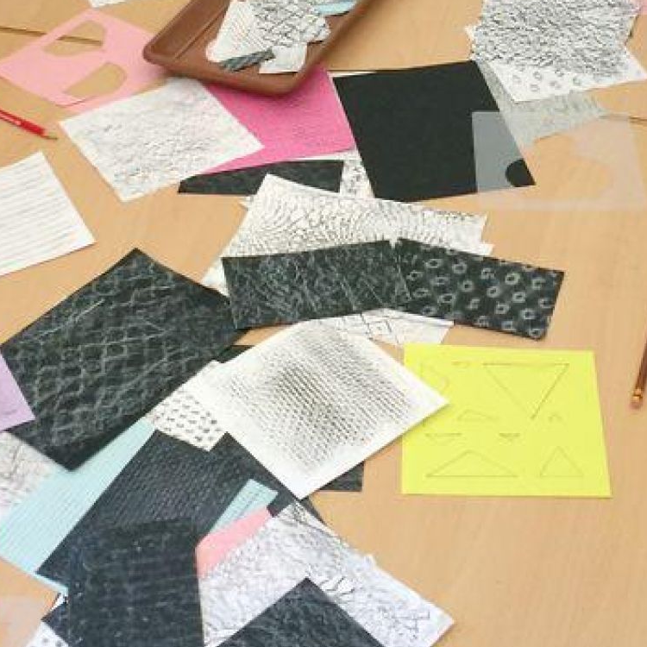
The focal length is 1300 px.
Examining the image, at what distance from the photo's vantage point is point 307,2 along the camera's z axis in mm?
1536

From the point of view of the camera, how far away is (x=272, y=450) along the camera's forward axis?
1.09m

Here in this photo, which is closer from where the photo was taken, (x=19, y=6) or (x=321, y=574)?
(x=321, y=574)

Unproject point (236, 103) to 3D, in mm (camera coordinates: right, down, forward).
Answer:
(-96, -245, 1441)

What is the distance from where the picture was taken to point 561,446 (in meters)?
1.08

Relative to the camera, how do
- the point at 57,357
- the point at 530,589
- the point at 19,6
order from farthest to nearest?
1. the point at 19,6
2. the point at 57,357
3. the point at 530,589

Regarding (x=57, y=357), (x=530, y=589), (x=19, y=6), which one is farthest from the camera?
(x=19, y=6)

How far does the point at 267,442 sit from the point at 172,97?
517 mm

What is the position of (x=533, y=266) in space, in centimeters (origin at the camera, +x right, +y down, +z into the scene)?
(20, -5, 124)

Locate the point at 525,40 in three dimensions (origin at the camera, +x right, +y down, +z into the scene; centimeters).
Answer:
(24, -33, 149)

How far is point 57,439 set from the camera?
112 centimetres

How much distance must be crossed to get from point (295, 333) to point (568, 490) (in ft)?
0.95

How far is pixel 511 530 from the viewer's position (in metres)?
1.03

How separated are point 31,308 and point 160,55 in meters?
0.39

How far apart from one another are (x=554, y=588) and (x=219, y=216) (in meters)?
0.53

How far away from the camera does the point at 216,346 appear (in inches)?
46.5

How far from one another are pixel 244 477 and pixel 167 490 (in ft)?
0.21

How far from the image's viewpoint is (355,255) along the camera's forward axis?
1.25 metres

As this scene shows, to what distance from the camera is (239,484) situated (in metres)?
1.07

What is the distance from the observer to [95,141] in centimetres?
140

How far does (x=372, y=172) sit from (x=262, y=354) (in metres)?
0.27

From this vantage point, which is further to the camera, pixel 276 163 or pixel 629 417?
pixel 276 163

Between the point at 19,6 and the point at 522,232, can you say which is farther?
the point at 19,6
